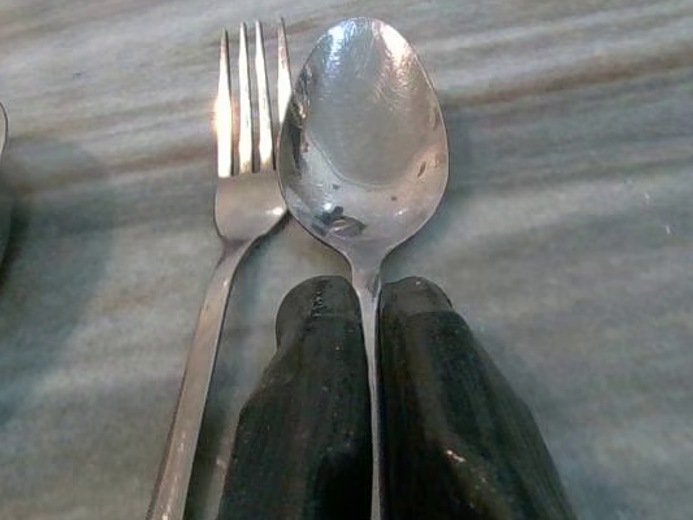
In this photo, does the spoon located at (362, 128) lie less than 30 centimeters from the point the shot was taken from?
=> yes
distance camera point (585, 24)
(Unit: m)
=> 0.149 meters
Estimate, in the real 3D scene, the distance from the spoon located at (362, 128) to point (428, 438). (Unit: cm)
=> 8.7 centimeters
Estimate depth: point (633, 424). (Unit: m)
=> 0.082 meters
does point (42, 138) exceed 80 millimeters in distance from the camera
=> yes
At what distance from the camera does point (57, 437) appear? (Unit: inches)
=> 3.9 inches
